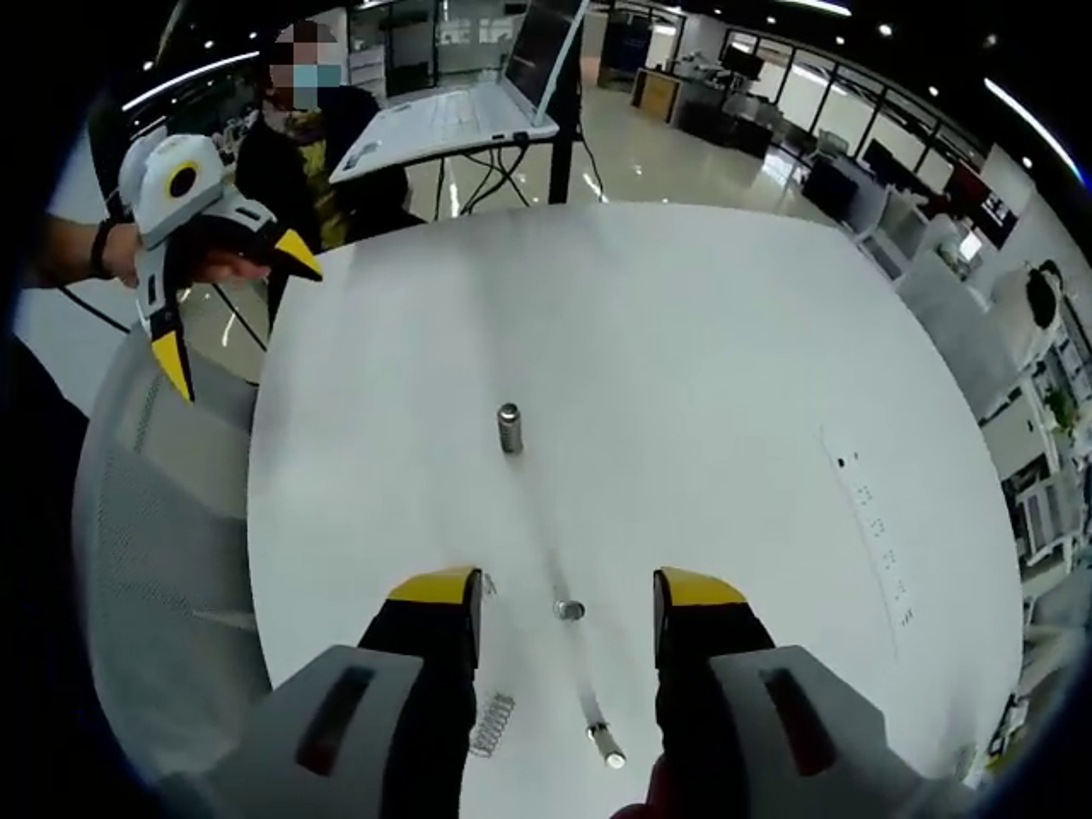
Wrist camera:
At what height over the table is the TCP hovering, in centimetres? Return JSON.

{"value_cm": 12.4}

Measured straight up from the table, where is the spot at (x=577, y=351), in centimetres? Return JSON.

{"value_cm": 0.0}

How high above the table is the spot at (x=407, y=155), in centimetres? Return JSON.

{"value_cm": 13.5}

